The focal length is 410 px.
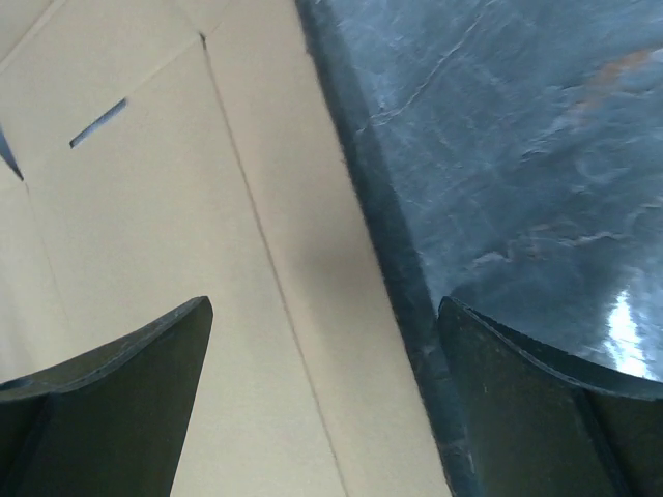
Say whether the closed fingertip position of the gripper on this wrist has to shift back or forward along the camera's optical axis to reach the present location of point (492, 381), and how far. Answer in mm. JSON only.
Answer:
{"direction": "back", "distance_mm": 48}

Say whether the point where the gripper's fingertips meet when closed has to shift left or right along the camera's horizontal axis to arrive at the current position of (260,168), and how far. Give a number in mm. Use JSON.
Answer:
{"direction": "left", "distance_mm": 29}

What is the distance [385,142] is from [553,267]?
74mm

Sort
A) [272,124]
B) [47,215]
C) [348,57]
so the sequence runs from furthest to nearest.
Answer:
[47,215], [272,124], [348,57]

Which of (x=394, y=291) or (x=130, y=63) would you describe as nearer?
(x=394, y=291)

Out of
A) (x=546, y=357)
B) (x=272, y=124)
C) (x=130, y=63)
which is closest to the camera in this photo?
(x=546, y=357)

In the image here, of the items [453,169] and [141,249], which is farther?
[141,249]

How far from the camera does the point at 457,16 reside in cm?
13.8

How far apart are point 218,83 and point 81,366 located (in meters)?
0.145

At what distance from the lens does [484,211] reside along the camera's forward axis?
0.467 ft

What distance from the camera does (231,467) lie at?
21.8 cm

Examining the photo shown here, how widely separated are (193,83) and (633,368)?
213mm

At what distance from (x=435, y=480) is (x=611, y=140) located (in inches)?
5.57

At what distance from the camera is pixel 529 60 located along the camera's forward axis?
0.425 ft

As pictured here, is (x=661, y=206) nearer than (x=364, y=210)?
Yes

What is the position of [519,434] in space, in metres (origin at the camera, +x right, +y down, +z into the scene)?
(0.041, 0.040, 0.088)

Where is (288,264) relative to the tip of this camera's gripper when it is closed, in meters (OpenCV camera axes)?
(-0.017, -0.014, 0.035)

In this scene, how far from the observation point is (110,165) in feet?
0.760

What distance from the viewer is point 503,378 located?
95 mm

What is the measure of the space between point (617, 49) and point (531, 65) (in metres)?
0.023

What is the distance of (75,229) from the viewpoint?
0.256 metres

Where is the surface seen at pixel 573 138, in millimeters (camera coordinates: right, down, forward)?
(77, -35, 127)

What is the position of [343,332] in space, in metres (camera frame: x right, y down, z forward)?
(0.006, 0.036, 0.175)

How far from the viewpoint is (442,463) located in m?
0.162

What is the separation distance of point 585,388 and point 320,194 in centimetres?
12.3

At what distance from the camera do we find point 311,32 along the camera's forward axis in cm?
16.4

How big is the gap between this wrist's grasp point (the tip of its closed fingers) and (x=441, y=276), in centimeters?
4.5
